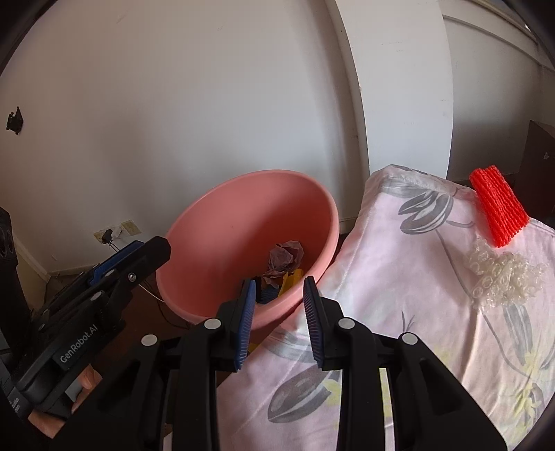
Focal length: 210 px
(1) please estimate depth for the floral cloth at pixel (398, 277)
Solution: about 17 cm
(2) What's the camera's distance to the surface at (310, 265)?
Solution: about 36 cm
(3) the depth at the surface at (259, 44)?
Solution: about 39 cm
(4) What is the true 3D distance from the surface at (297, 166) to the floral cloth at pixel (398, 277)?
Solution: about 53 cm
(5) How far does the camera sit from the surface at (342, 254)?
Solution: about 20 cm
